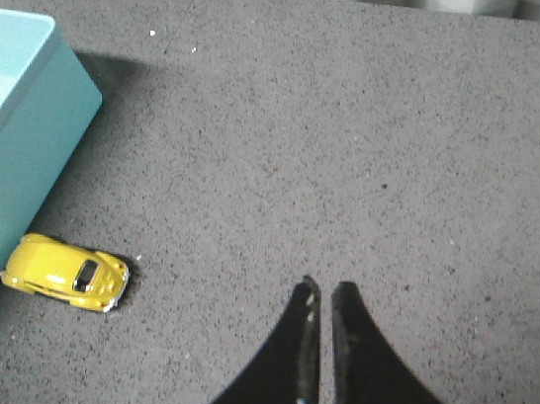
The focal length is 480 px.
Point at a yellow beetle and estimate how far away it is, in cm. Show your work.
Pixel: (80, 276)
Opposite edges: (10, 256), (124, 288)
Size in pixels = sqrt((124 - 10)^2 + (288 - 256)^2) = 118 px
True size: about 9.9 cm
Distance from the camera = focal length * true size / size in pixels = 480 * 9.9 / 118 = 40.3 cm
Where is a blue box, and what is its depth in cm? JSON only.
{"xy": [49, 97], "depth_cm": 42.5}
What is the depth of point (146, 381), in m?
0.37
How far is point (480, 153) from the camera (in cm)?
42.2
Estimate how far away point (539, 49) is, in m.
0.46
